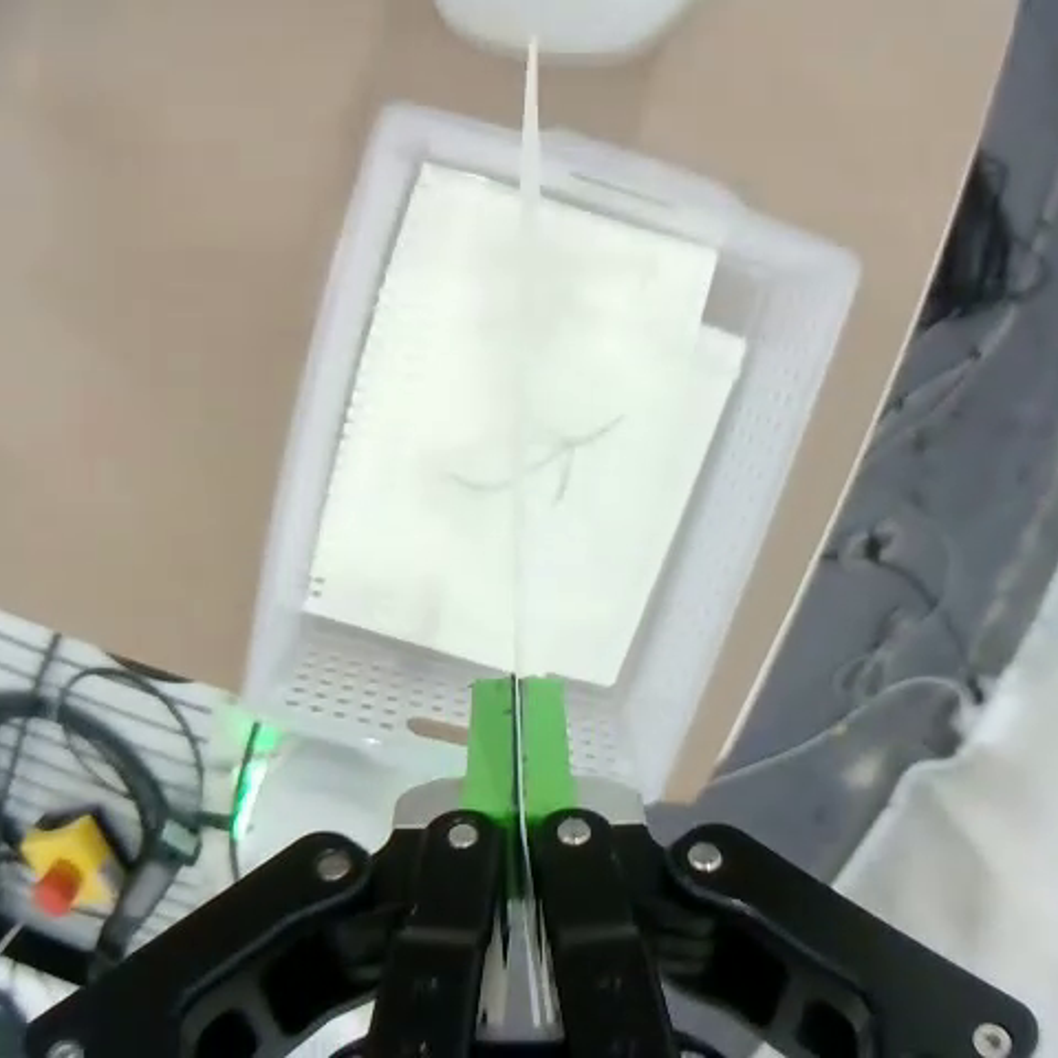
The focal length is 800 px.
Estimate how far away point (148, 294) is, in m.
0.353
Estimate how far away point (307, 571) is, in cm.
39.5
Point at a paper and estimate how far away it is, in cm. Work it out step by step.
Pixel: (627, 384)
Edge pixels: (457, 655), (596, 214)
Apparent size = sqrt((596 - 457)^2 + (655 - 214)^2) = 462 px
True size: about 24.3 cm
Distance from the camera = focal length * true size / apparent size = 800 * 24.3 / 462 = 42.1 cm
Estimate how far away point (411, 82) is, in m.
0.339
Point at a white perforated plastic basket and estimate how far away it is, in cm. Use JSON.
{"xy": [333, 682], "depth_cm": 39.2}
